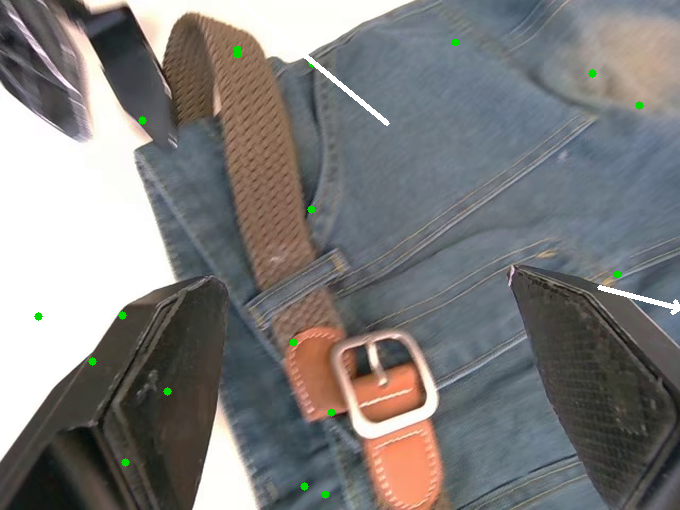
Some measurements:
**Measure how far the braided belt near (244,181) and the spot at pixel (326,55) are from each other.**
105 millimetres

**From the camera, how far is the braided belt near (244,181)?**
185 millimetres

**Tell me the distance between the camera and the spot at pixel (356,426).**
145 millimetres

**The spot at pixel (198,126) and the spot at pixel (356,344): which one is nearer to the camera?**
The spot at pixel (356,344)

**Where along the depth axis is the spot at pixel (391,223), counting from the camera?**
208 millimetres

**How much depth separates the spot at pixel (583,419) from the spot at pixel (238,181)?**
111 millimetres

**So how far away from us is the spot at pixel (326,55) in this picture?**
240 millimetres

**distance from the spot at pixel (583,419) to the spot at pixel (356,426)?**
87 millimetres

